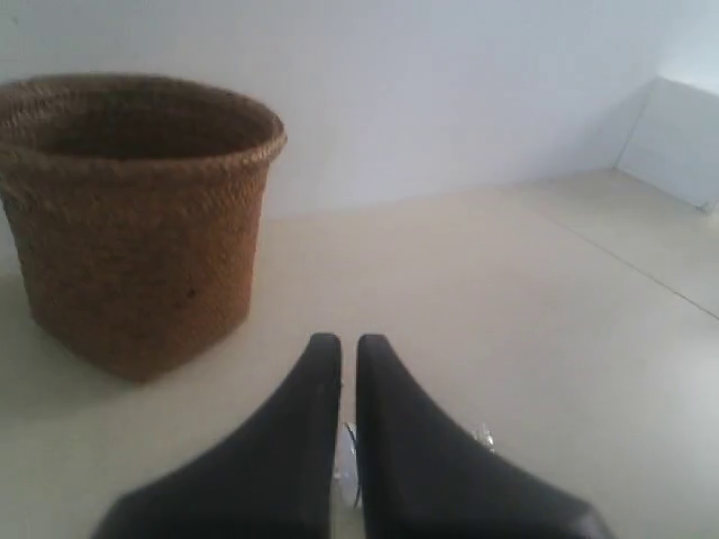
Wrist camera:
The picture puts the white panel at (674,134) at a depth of 1.09 metres.
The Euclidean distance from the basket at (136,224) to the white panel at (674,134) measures 1.05 metres.
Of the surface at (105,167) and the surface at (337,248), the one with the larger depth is the surface at (337,248).
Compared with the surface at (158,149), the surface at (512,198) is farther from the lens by 0.36 metres.
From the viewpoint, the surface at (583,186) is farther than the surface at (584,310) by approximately 0.35 metres.
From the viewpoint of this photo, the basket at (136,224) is 0.43 metres away.
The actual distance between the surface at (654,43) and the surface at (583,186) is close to 0.29 metres.
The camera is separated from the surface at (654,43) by 1.05 metres.
